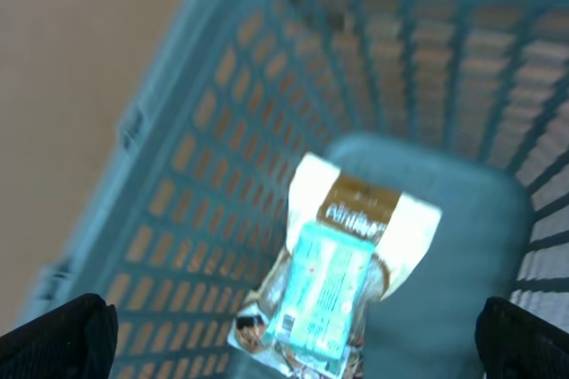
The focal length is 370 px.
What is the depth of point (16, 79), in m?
0.303
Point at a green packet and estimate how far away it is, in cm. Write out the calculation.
Position in the image: (311, 322)
Endpoints: (300, 355), (342, 233)
Apparent size = √((342 − 300)² + (355 − 233)²) = 129 px
True size ≈ 12.5 cm
Depth = focal length × true size ÷ apparent size = 370 × 12.5 ÷ 129 = 35.9 cm
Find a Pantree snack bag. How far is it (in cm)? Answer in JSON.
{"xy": [361, 226], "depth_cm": 37.9}
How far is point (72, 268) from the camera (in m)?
0.225
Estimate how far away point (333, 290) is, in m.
0.355
